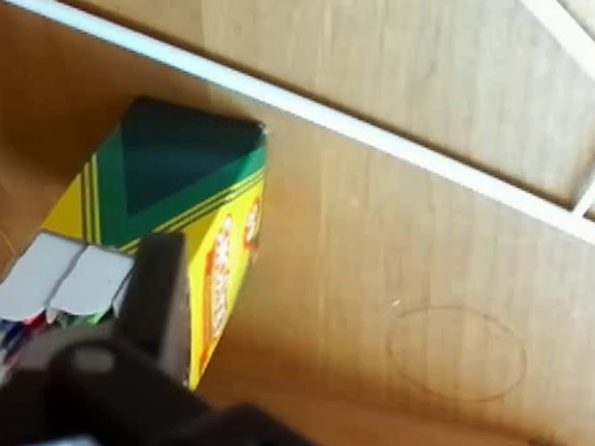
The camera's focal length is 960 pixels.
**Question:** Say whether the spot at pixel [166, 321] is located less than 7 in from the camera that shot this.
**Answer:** Yep.

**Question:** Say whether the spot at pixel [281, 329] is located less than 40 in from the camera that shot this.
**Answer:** Yep.

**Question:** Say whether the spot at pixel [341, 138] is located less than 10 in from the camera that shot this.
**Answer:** Nope.

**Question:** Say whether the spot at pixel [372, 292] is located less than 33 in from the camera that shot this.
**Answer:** Yep.

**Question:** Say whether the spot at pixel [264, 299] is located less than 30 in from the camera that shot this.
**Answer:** Yep.

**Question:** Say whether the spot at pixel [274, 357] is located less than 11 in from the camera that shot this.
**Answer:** Nope.

